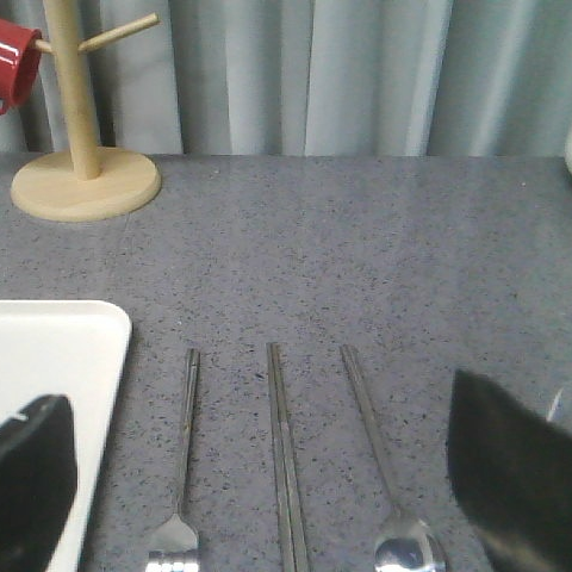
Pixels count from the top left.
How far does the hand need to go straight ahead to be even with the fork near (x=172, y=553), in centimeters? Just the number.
13.2

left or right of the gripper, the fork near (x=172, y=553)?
left

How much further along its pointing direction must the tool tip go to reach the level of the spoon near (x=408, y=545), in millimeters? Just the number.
141

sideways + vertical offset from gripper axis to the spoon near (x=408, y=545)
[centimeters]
right: 7.5 and down: 17.0

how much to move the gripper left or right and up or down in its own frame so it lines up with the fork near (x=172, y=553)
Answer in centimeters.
left: 4.6 and down: 16.7

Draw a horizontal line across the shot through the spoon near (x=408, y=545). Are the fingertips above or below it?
above

